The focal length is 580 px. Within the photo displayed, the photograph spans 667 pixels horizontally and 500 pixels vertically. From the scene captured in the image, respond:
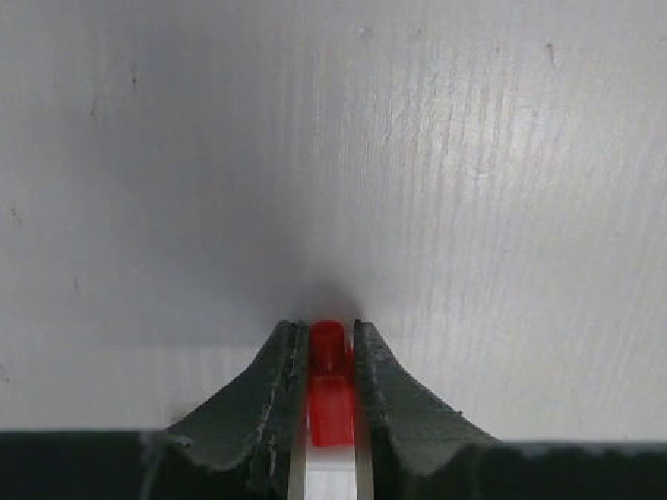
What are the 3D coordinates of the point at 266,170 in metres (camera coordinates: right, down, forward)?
(-0.016, -0.019, 0.135)

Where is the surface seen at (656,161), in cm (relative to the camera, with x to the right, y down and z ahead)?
(7.8, -2.2, 13.9)

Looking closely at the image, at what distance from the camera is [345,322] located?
0.494 ft

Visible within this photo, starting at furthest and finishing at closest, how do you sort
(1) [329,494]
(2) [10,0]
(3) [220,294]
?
(1) [329,494]
(3) [220,294]
(2) [10,0]

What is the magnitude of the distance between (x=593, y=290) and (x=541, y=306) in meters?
0.014

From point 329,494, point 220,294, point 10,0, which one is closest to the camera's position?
point 10,0

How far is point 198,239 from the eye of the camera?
14.0cm

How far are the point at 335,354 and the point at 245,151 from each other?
0.176 feet

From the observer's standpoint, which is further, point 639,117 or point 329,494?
point 329,494

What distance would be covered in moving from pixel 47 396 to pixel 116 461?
141 mm

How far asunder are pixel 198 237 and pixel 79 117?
37 mm

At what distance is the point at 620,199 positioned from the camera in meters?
0.142

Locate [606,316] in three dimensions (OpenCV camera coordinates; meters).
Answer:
(0.074, 0.018, 0.154)

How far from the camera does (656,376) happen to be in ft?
0.534

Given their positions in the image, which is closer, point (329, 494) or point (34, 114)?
point (34, 114)

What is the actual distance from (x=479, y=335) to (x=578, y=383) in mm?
35

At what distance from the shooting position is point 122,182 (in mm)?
134

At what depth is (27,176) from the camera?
0.433ft

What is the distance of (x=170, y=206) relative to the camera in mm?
136

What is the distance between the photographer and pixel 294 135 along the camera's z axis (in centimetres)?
13.2

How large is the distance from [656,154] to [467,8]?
59mm

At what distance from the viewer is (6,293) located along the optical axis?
0.142 meters
